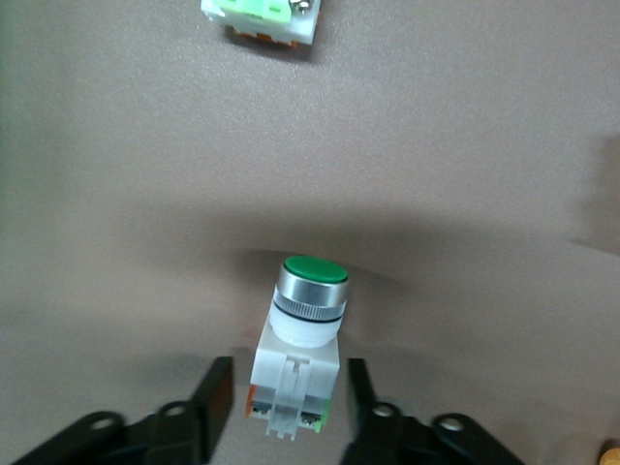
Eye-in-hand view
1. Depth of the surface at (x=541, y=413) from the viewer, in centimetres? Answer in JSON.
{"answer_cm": 17.4}
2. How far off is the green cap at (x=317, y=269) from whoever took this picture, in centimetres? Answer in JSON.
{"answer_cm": 14.4}
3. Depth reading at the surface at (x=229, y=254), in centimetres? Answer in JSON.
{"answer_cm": 15.9}
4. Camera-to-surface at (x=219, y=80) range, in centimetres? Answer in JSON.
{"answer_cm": 14.3}
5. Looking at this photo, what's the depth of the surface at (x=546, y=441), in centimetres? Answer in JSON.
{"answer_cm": 17.8}
